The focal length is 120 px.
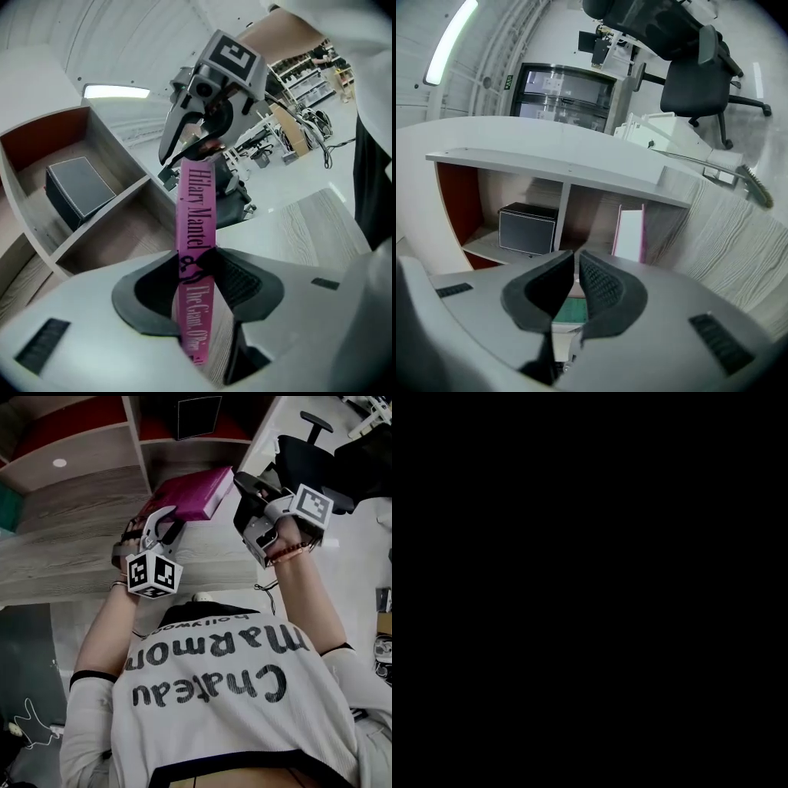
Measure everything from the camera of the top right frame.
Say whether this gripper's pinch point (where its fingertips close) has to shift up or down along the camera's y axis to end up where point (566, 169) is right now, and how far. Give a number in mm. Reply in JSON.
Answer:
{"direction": "up", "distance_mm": 97}

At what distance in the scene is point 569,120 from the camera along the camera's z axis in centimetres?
245.2

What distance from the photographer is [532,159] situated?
21.6cm

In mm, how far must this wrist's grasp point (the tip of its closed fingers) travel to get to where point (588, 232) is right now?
287

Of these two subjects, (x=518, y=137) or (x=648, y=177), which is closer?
(x=518, y=137)

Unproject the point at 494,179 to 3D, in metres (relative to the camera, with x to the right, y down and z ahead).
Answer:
(-0.274, -0.046, 0.259)

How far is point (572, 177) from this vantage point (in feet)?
0.553

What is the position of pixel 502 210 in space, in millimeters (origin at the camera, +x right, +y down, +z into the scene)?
(-172, 29, 186)

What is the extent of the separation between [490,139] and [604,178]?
0.303m

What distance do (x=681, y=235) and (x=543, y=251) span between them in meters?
0.309

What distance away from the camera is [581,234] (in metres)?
0.380

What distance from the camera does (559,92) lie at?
6.949ft

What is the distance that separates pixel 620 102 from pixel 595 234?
9.389 ft

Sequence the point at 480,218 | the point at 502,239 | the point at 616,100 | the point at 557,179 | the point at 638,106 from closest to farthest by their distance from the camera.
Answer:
the point at 557,179 → the point at 502,239 → the point at 480,218 → the point at 638,106 → the point at 616,100

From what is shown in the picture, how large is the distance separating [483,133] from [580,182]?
0.303 meters

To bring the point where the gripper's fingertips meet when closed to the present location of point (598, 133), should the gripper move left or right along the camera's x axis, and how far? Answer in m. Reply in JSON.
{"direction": "right", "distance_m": 0.038}

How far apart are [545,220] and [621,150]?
24.2cm

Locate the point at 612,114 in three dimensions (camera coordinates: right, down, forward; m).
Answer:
(0.501, -1.815, 2.326)

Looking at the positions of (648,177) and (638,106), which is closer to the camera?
(648,177)

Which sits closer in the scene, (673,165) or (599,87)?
(673,165)

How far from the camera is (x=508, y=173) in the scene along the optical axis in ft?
0.857

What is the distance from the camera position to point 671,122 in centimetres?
49.2

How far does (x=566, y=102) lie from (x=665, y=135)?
2.817 metres

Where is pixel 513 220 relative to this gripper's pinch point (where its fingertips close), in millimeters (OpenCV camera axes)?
(-129, -3, 87)

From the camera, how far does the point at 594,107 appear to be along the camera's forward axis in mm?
2411

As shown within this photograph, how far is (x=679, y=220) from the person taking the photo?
0.250m

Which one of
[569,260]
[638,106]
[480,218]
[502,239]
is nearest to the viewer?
[569,260]
